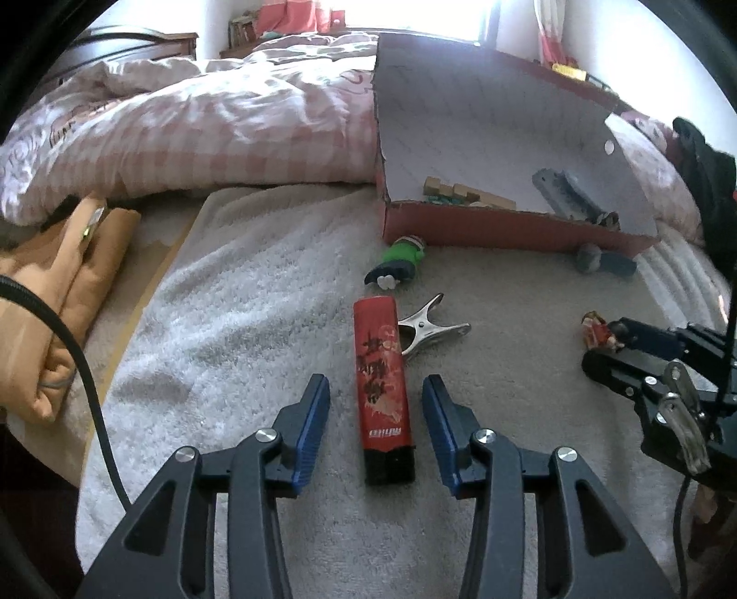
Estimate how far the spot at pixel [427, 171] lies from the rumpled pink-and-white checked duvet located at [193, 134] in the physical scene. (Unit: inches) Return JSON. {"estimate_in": 8.9}
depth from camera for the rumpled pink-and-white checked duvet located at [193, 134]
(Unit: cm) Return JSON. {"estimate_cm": 19.1}
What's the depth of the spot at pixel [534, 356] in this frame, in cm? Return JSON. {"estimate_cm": 13.7}
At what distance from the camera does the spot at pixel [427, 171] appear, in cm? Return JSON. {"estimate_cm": 21.0}
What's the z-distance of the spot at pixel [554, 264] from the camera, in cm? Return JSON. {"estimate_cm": 18.6}
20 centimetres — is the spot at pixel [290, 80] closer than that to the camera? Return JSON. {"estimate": false}
